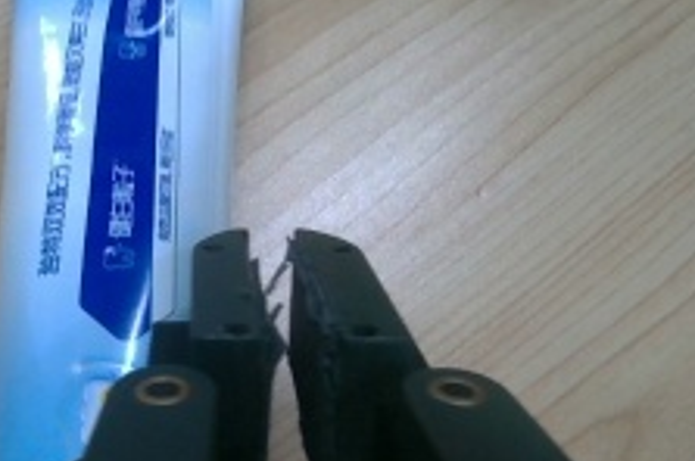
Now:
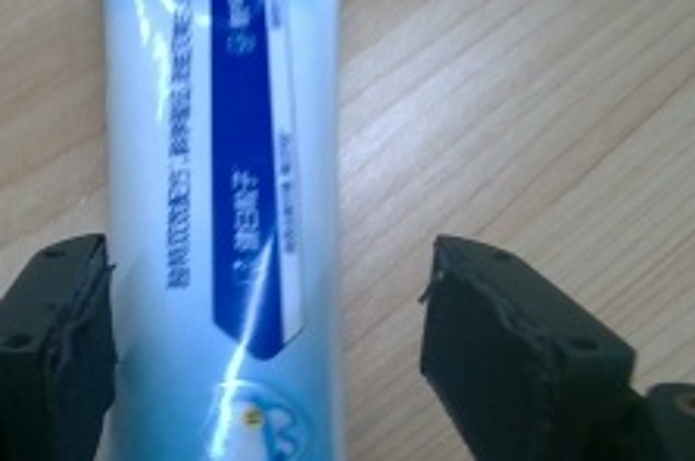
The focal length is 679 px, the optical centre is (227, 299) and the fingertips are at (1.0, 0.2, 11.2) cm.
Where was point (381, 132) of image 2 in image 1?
[291, 141]
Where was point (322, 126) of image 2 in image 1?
[210, 124]
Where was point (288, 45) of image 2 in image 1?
[179, 51]
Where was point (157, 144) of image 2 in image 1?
[42, 142]
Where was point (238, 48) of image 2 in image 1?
[129, 54]
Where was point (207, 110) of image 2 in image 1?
[93, 110]
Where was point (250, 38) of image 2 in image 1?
[142, 46]
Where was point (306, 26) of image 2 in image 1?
[201, 35]
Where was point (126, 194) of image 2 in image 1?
[10, 189]
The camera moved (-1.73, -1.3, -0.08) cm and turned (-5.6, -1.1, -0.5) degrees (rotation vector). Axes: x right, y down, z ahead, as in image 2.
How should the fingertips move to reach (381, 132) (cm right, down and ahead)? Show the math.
Match in image 1: (291, 141)
Lens distortion: small
Without the rotation = (291, 141) rotated by (5.6, 1.1, 0.5) degrees = (308, 69)
Disparity in x = 308 − 381 = -73 px
Pixels from centre = 308 − 227 = 81 px
Depth = (focal length × move right − pixels from centre × move ahead) ÷ disparity = (679 × (-1.73) − 81 × (-0.08)) ÷ (-73) = (-1174.67 − (-6.48)) ÷ (-73) = -1168.19 ÷ (-73) = 16.0 cm
Right of the camera = (x − centre x) × depth ÷ focal length = (381 − 227) × 16.0 ÷ 679 = 3.6 cm
Down from the camera = (y − centre y) × depth ÷ focal length = (132 − 299) × 16.0 ÷ 679 = -3.9 cm
Offset = (right, down, depth) − fingertips = (3.6, -3.9, 16.0) − (1.0, 0.2, 11.2) = (2.6, -4.1, 4.8) cm
If I closed now, would that point be between the fingertips? no
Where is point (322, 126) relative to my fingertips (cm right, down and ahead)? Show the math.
Match in image 1: (210, 124)
Lens distortion: small
Without the rotation = (210, 124) rotated by (5.6, 1.1, 0.5) degrees = (225, 51)
Disparity in x = 225 − 322 = -97 px
Pixels from centre = 225 − 227 = -2 px
Depth = (focal length × move right − pixels from centre × move ahead) ÷ disparity = (679 × (-1.73) − (-2) × (-0.08)) ÷ (-97) = (-1174.67 − 0.16) ÷ (-97) = -1174.83 ÷ (-97) = 12.1 cm
Right of the camera = (x − centre x) × depth ÷ focal length = (322 − 227) × 12.1 ÷ 679 = 1.7 cm
Down from the camera = (y − centre y) × depth ÷ focal length = (126 − 299) × 12.1 ÷ 679 = -3.1 cm
Offset = (right, down, depth) − fingertips = (1.7, -3.1, 12.1) − (1.0, 0.2, 11.2) = (0.7, -3.3, 0.9) cm
If I closed now, would that point be between the fingertips? no
